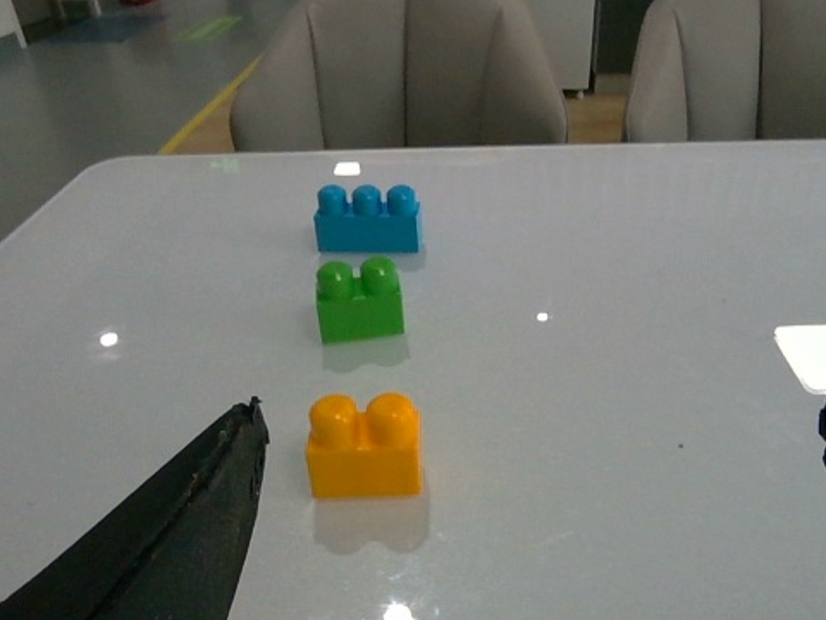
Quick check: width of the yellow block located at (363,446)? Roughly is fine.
Maybe 6 centimeters.
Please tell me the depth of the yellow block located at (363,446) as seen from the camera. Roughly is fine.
It's about 38 centimeters away.
